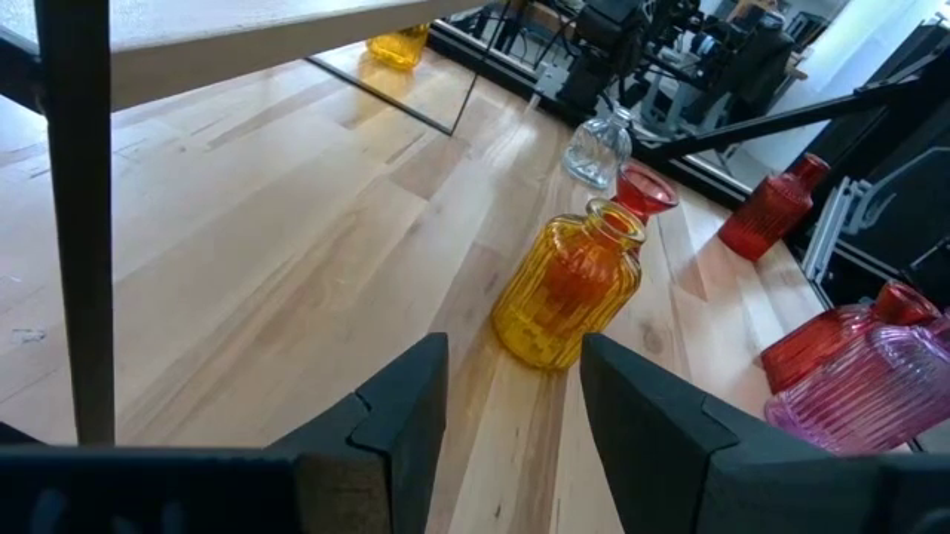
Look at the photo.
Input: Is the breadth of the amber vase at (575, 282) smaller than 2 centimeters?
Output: no
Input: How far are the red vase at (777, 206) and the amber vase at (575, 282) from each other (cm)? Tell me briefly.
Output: My estimate is 41.6 centimeters.
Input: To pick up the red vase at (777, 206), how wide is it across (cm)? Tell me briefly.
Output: Something like 5.7 centimeters.
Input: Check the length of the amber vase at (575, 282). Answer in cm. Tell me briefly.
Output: It's 10.1 centimeters long.
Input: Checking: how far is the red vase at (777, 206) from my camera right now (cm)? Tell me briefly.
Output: Depth: 53.9 centimeters.
